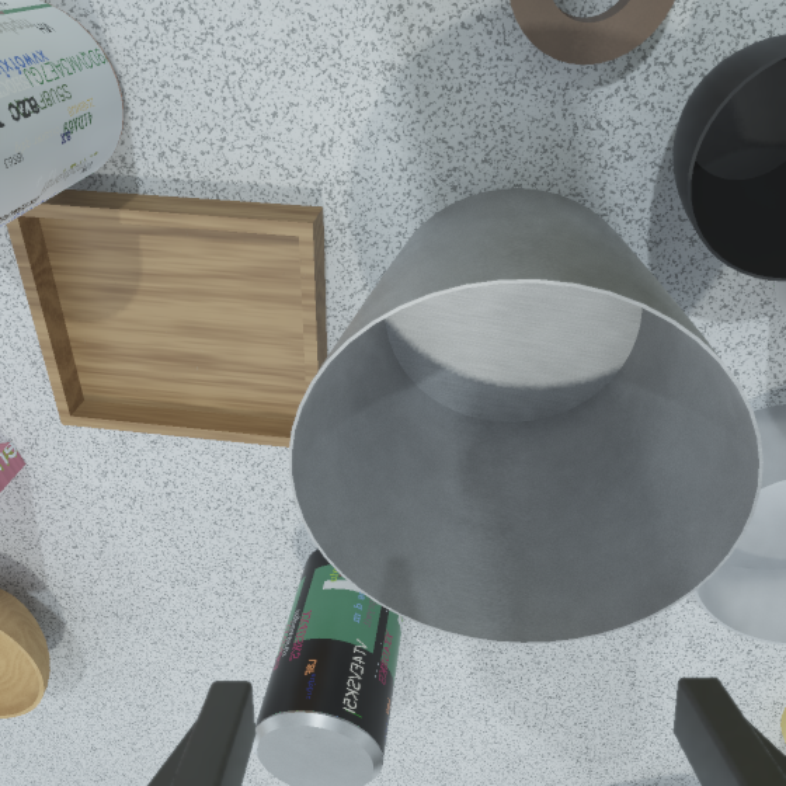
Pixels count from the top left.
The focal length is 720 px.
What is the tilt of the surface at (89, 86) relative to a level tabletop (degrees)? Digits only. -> 90
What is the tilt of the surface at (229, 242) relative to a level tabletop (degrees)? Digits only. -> 0
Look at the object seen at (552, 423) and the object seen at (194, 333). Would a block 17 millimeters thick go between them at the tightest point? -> yes
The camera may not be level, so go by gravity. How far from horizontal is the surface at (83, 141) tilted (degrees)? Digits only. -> 90
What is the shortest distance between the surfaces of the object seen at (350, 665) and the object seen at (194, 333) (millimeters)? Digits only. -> 81
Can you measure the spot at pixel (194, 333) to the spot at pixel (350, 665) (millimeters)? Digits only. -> 185
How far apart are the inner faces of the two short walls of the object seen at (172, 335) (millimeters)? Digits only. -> 130
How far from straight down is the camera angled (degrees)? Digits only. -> 33
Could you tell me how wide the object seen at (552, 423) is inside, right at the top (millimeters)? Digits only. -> 147
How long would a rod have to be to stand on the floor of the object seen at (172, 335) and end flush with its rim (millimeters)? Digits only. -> 16
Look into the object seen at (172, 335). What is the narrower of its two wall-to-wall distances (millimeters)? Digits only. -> 110
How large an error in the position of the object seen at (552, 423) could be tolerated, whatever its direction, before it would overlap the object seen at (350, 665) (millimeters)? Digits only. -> 97
